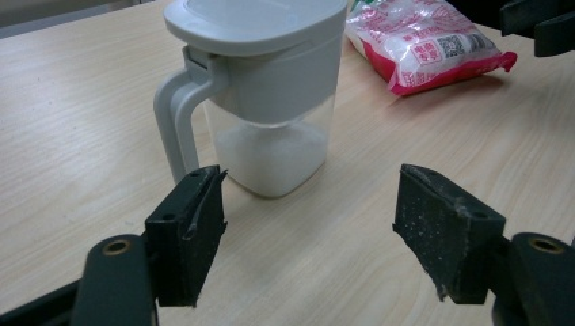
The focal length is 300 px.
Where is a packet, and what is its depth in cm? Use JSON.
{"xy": [427, 50], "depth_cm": 27.0}
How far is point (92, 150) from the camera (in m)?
0.237
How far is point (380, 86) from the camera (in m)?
0.305
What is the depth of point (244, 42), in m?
0.120
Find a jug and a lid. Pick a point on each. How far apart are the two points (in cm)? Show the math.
Jug: pixel (262, 50), depth ≈ 12.3 cm
Lid: pixel (231, 27), depth ≈ 12.9 cm
Difference across the image ≈ 1.9 cm
Depth difference = 12.9 − 12.3 = 0.6 cm
Total distance = √(difference across the image² + depth difference²) = √(1.9² + 0.6²) = 2.0 cm
